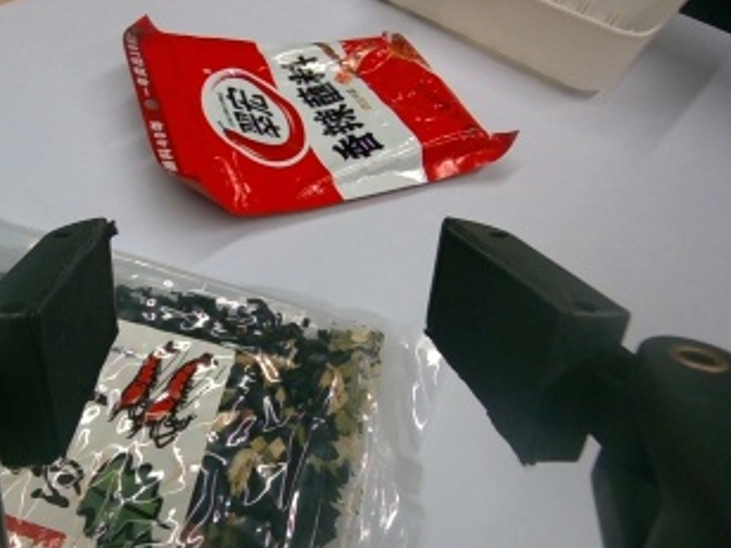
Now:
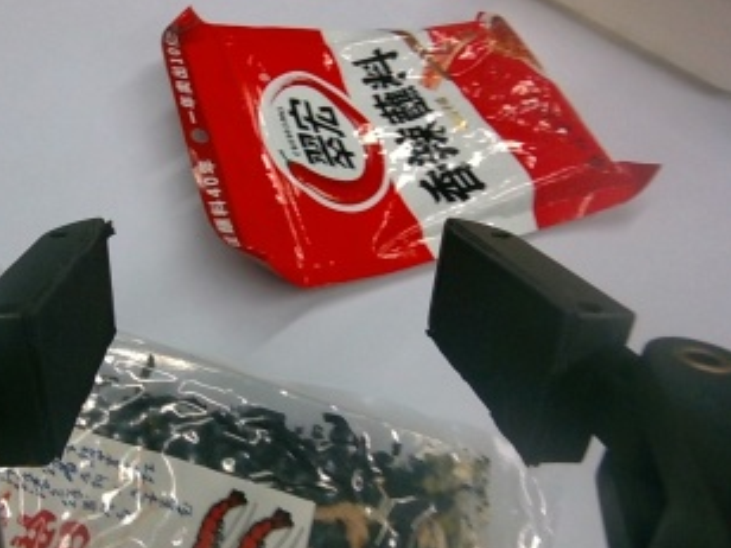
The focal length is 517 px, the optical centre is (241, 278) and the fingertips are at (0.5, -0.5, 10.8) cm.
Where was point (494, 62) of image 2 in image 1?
[394, 64]
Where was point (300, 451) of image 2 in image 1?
[226, 321]
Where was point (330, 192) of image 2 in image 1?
[260, 152]
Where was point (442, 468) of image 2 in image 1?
[343, 336]
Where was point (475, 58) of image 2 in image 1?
[379, 61]
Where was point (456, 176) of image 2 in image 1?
[362, 142]
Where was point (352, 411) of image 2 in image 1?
[275, 300]
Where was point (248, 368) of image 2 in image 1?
[191, 270]
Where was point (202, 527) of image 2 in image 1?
[144, 365]
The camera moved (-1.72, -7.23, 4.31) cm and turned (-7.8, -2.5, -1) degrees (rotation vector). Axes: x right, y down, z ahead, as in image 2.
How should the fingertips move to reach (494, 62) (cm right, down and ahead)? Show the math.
In image 1: (394, 64)
Lens distortion: small
Corrected for the turn = (394, 64) rotated by (7.8, 2.5, 1) degrees = (435, -25)
Shift in y = -25 - 62 = -87 px
Pixels from centre = -25 - 278 = -303 px
Depth = (focal length * move down - pixels from centre * move ahead) / shift = (517 * (-7.23) - (-303) * 4.31) / (-87) = (-3737.91 - (-1305.93)) / (-87) = -2431.98 / (-87) = 28.0 cm
Right of the camera ~ 13.8 cm
Down from the camera ~ -11.7 cm
From the fingertips = (right, down, depth) - fingertips = (13.8, -11.7, 28.0) - (0.5, -0.5, 10.8) = (13.3, -11.2, 17.2) cm
Between the fingers? no
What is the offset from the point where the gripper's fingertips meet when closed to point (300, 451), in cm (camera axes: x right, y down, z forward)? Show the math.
In image 1: (226, 321)
Lens distortion: small
Corrected for the turn = (226, 321) rotated by (7.8, 2.5, 1) degrees = (248, 250)
Shift in y = 250 - 451 = -201 px
Pixels from centre = 250 - 278 = -28 px
Depth = (focal length * move down - pixels from centre * move ahead) / shift = (517 * (-7.23) - (-28) * 4.31) / (-201) = (-3737.91 - (-120.68)) / (-201) = -3617.23 / (-201) = 18.0 cm
Right of the camera = (x - centre x) * depth / focal length = (300 - 241) * 18.0 / 517 = 2.1 cm
Down from the camera = (y - centre y) * depth / focal length = (451 - 278) * 18.0 / 517 = 6.0 cm
From the fingertips = (right, down, depth) - fingertips = (2.1, 6.0, 18.0) - (0.5, -0.5, 10.8) = (1.6, 6.5, 7.2) cm
Between the fingers? no
